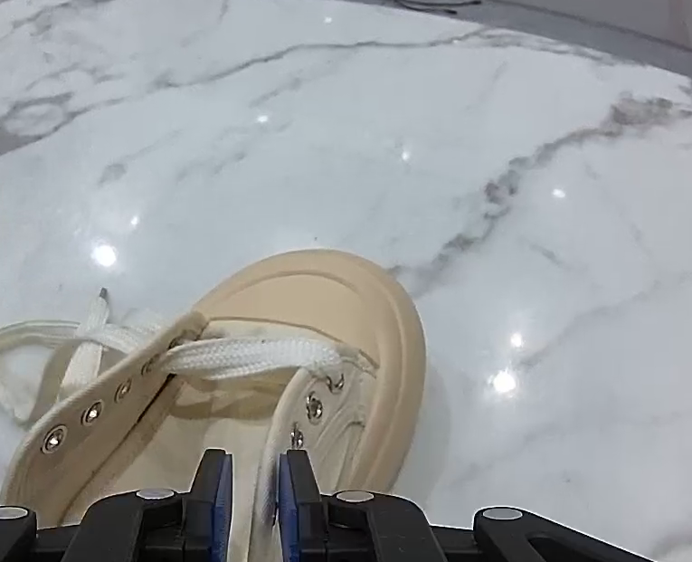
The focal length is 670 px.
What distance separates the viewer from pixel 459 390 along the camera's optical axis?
290mm

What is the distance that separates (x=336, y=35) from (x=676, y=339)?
0.34m

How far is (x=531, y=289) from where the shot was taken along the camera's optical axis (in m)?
0.33

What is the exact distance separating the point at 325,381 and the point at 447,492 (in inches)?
4.20

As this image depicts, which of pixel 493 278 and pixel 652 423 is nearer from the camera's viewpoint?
pixel 652 423

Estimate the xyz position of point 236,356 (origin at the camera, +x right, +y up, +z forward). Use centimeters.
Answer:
(-3.1, -2.2, 19.3)

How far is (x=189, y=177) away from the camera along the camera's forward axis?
15.44 inches

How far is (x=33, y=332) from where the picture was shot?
31.3 centimetres

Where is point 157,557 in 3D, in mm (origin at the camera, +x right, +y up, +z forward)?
(-26, -40, 89)

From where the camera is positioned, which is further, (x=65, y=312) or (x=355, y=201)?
(x=355, y=201)

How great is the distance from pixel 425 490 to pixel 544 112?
0.28 m

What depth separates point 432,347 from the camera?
305mm

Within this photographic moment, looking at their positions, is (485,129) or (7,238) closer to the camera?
(7,238)

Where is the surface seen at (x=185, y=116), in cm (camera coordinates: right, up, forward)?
(-10.6, 11.2, 43.9)

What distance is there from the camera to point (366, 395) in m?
0.21

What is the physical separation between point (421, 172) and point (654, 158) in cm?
15.8

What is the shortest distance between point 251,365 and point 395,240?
175 mm

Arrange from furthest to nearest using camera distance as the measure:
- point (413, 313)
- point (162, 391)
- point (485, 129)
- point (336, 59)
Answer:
1. point (336, 59)
2. point (485, 129)
3. point (413, 313)
4. point (162, 391)

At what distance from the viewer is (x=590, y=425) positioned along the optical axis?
276 millimetres

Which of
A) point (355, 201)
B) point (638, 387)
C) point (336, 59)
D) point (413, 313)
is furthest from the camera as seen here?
point (336, 59)

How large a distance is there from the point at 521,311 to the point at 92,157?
0.28m

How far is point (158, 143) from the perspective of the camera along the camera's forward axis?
1.373ft

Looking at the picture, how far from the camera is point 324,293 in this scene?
0.807 feet
